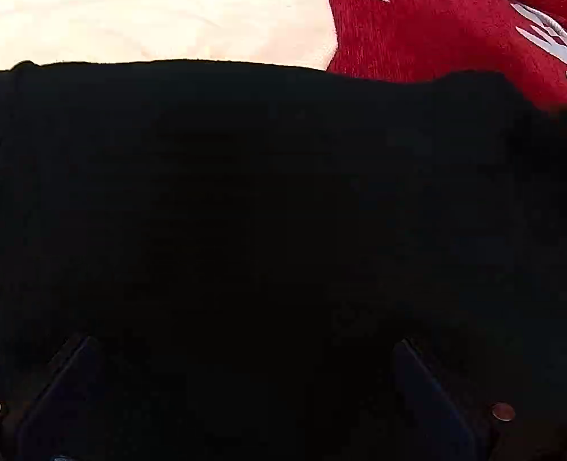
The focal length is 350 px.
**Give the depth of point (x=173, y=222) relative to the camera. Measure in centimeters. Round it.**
11

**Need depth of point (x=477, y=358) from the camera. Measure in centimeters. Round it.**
11

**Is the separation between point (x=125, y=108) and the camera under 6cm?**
nope

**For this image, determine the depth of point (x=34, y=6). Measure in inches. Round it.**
7

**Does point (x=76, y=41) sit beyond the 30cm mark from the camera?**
nope

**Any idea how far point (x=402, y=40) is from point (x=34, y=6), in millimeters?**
267

